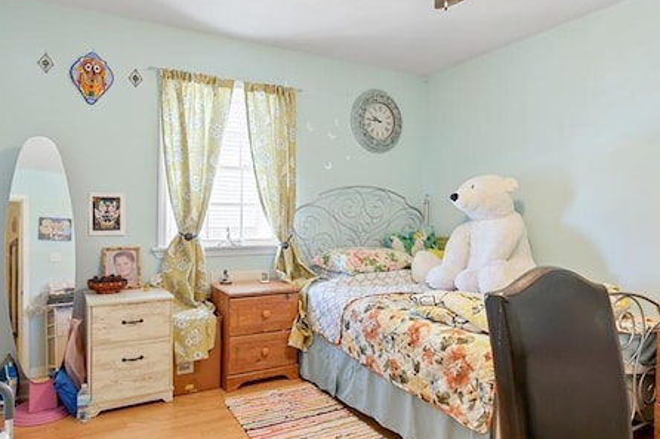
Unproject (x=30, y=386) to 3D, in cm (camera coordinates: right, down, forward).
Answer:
(-175, 97, 256)

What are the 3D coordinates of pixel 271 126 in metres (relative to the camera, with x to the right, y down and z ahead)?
(-0.47, -0.74, 3.47)

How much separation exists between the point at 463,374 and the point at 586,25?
2412 mm

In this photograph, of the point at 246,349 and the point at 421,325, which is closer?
the point at 421,325

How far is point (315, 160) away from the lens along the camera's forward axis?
3743 millimetres

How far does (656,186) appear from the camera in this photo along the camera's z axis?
263cm

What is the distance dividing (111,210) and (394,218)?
240cm

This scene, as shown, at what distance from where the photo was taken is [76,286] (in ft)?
9.36

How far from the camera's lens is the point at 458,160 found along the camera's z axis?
393cm

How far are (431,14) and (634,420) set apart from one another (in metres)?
2.56

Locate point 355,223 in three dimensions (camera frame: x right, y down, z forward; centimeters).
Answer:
(22, 4, 395)

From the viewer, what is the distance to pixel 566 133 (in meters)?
3.08

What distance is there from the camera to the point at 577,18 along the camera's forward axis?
2968 millimetres

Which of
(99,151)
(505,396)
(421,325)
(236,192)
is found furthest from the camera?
(236,192)

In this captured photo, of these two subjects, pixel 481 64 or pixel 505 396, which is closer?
pixel 505 396

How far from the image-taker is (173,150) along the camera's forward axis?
3096 mm

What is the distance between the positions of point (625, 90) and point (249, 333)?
282cm

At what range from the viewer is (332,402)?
2.88 metres

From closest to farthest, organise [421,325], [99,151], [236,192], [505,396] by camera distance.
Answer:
1. [505,396]
2. [421,325]
3. [99,151]
4. [236,192]

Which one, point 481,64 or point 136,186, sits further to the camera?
point 481,64

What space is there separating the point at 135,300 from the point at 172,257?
51cm

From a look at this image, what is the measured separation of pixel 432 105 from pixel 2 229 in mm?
3551

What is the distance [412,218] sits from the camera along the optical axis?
4255 millimetres
